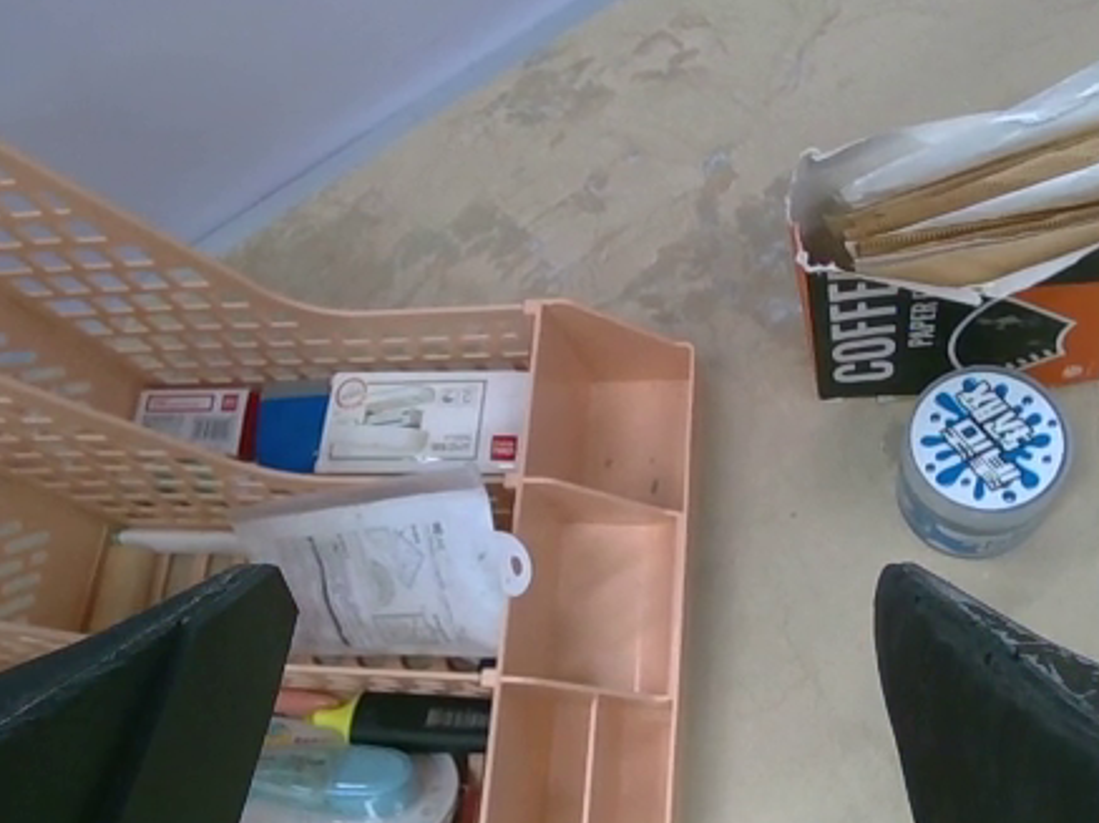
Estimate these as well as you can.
[request] Grasp planning: width of the blue splash label?
A) 94 millimeters B) 59 millimeters
[reply] B
[request] Looking at this photo, what's the depth of the blue splash label?
A) 392 millimeters B) 836 millimeters
[reply] A
